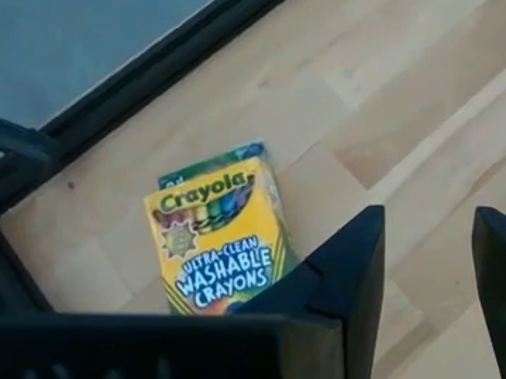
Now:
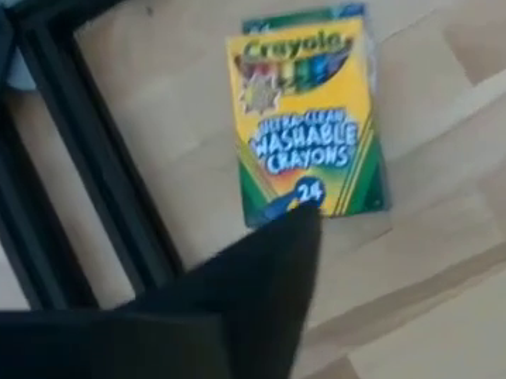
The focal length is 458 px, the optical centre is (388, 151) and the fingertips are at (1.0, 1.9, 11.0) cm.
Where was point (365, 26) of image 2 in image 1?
[265, 161]
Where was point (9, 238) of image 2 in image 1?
out of view
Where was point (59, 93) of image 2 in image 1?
out of view
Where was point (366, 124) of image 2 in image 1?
[277, 244]
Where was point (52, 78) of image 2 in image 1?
out of view
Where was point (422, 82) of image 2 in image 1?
[323, 197]
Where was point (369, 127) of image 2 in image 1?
[281, 246]
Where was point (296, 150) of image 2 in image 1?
[220, 281]
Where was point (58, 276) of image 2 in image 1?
out of view
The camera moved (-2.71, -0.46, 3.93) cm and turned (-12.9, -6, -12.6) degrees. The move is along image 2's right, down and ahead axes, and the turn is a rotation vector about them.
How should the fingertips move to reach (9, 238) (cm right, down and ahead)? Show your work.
In image 1: out of view, so can't triangulate
Depth ~ 24.2 cm
Right of the camera ~ -20.4 cm
Down from the camera ~ 4.7 cm
Offset = (right, down, depth) - fingertips = (-20.4, 4.7, 24.2) - (1.0, 1.9, 11.0) = (-21.4, 2.8, 13.2) cm
Between the fingers? no
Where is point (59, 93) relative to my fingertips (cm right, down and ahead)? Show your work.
In image 1: out of view, so can't triangulate
Depth ~ 25.2 cm
Right of the camera ~ -18.3 cm
Down from the camera ~ -3.2 cm
Offset = (right, down, depth) - fingertips = (-18.3, -3.2, 25.2) - (1.0, 1.9, 11.0) = (-19.3, -5.1, 14.2) cm
Between the fingers? no
